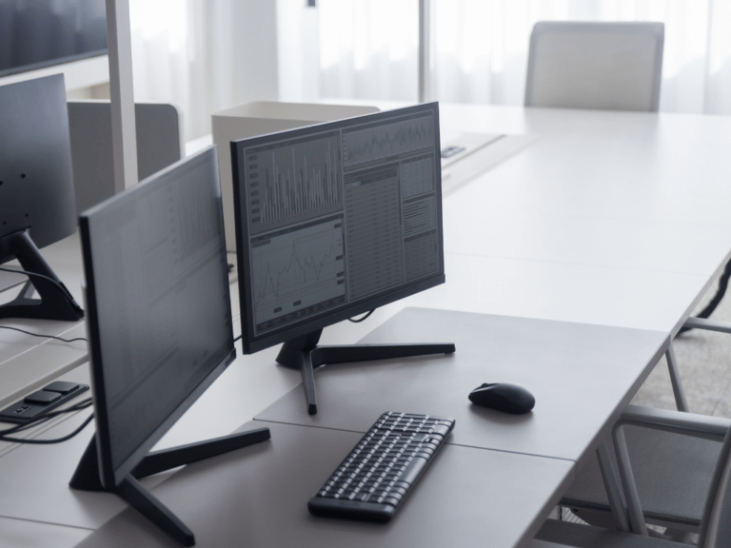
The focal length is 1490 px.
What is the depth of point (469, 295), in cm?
275.0
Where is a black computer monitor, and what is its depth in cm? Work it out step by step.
Pixel: (337, 231)
Edge pixels: (279, 360), (389, 111)
Size in pixels = √((389 − 279)² + (360 − 111)²) = 272 px
Real size ≈ 42.3 cm
Distance from the camera = focal length × real size ÷ size in pixels = 1490 × 42.3 ÷ 272 = 231.7 cm
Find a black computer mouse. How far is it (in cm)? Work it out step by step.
Pixel: (503, 398)
Edge pixels: (468, 393), (536, 401)
Size in pixels = √((536 − 468)² + (401 − 393)²) = 68 px
Real size ≈ 10.1 cm
Distance from the camera = focal length × real size ÷ size in pixels = 1490 × 10.1 ÷ 68 = 221.3 cm
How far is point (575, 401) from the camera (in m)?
2.250
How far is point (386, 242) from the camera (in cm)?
239.7
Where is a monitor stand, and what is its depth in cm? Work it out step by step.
Pixel: (155, 467)
Edge pixels: (71, 486), (267, 438)
Size in pixels = √((267 − 71)² + (486 − 438)²) = 202 px
Real size ≈ 27.6 cm
Distance from the camera = focal length × real size ÷ size in pixels = 1490 × 27.6 ÷ 202 = 203.6 cm
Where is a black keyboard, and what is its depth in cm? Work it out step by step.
Pixel: (383, 467)
Edge pixels: (326, 516), (451, 419)
Size in pixels = √((451 − 326)² + (516 − 419)²) = 158 px
Real size ≈ 21.6 cm
Distance from the camera = focal length × real size ÷ size in pixels = 1490 × 21.6 ÷ 158 = 203.7 cm
